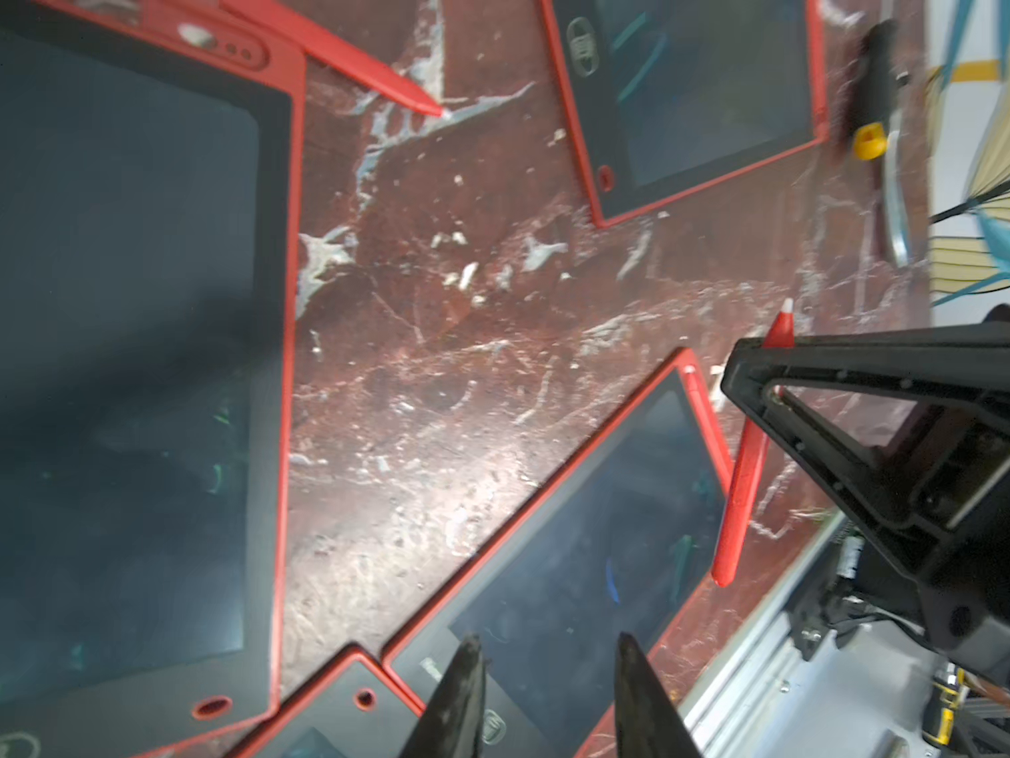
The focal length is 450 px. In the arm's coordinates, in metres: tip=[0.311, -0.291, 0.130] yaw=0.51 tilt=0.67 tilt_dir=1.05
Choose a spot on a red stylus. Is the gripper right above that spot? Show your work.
Red stylus: pixel (751, 457)
Going straight down, the gripper lands at: (395, 494)
Gap right in the image ≈ 0.104 m
Gap up in the image ≈ 0.020 m
Image right, in the arm's axes = (cos(yaw), sin(yaw)) = (cos(0.51), sin(0.51)) = (0.873, 0.488)
Image up, in the arm's axes = (-sin(yaw), cos(yaw)) = (-0.488, 0.873)
Move = gap right * image right + gap up * image up = 0.104 * (0.873, 0.488) + 0.020 * (-0.488, 0.873) = (0.081, 0.068) m
Target = tip + move = (0.311, -0.291) + (0.081, 0.068) = (0.392, -0.223) m
Distance to move = sqrt(0.081^2 + 0.068^2) = 0.106 m
Lined up (within 0.02 m)? 0.106 >= 0.02, so no
